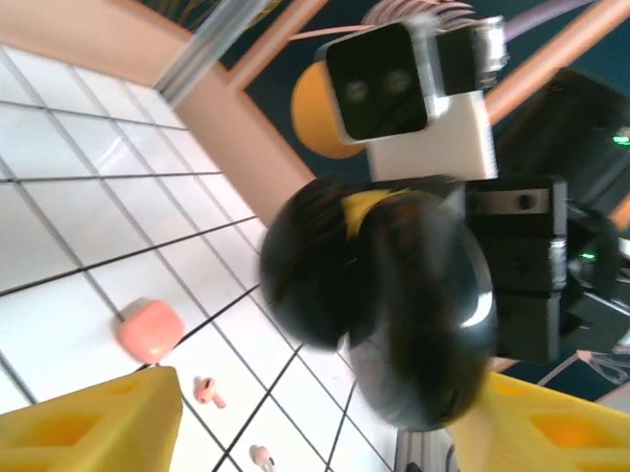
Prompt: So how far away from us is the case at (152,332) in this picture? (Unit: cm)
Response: It's roughly 34.1cm from the lens.

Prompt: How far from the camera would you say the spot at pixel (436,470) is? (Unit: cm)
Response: Its depth is about 62.9cm.

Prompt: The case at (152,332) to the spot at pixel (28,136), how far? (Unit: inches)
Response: I get 9.6in.

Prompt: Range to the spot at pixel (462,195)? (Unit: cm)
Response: Approximately 14.4cm.

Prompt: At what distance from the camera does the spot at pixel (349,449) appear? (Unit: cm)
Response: That's 48.9cm.

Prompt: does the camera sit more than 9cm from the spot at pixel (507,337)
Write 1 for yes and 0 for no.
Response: 1

